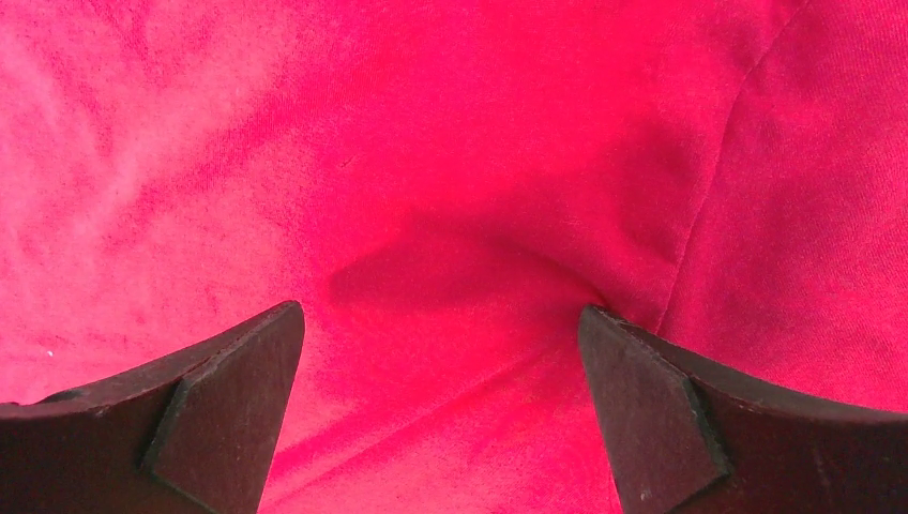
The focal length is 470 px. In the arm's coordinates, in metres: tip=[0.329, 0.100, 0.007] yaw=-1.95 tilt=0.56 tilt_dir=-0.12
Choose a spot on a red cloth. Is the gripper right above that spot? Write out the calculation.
Red cloth: at (452, 168)
Spot straight below the gripper: (442, 308)
Error right in the picture: about 0.003 m
Error up in the picture: about 0.045 m
Picture right, in the arm's axes = (cos(yaw), sin(yaw)) = (cos(-1.95), sin(-1.95)) = (-0.370, -0.929)
Picture up, in the arm's axes = (-sin(yaw), cos(yaw)) = (0.929, -0.370)
Move = error right * picture right + error up * picture up = 0.003 * (-0.370, -0.929) + 0.045 * (0.929, -0.370) = (0.041, -0.019) m
New position = tip + move = (0.329, 0.100) + (0.041, -0.019) = (0.370, 0.081) m
Length of the move = sqrt(0.041^2 + (-0.019)^2) = 0.045 m
Lined up (within 0.02 m)? 0.045 >= 0.02, so no
